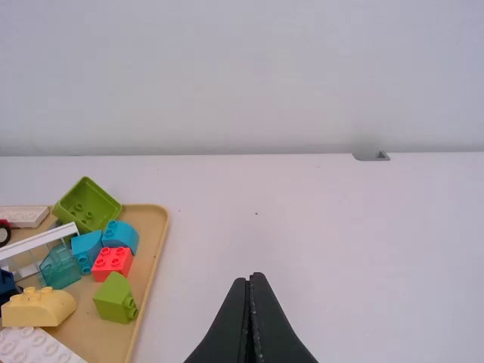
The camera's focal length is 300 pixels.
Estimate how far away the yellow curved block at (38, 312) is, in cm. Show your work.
True size ≈ 3.2 cm
Opposite edges: (38, 290), (38, 326)
Size in the image = 326 - 290 = 36 px
Distance from the camera = focal length × true size / size in the image = 300 × 3.2 / 36 = 26.7 cm
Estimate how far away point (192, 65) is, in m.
0.501
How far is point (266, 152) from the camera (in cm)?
59.4
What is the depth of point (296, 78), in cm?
51.9
